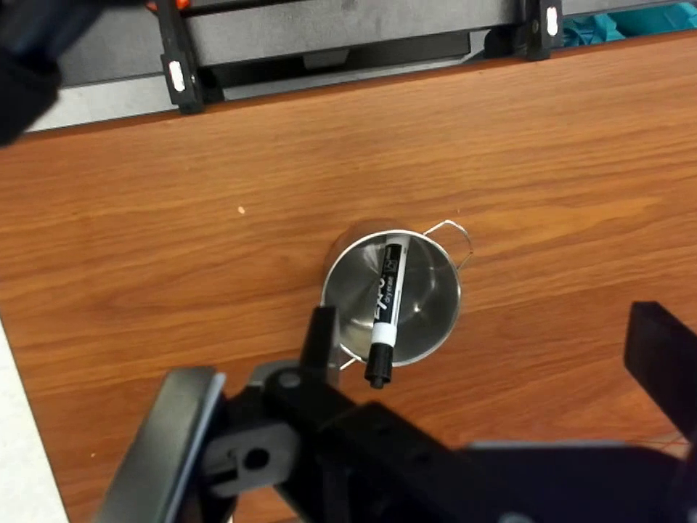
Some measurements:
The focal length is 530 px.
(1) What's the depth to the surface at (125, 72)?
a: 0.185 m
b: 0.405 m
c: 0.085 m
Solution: b
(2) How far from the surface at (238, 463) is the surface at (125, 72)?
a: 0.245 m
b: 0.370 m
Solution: b
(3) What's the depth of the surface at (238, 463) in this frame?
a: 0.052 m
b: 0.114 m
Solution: b
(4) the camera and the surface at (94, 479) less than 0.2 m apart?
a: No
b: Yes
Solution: a
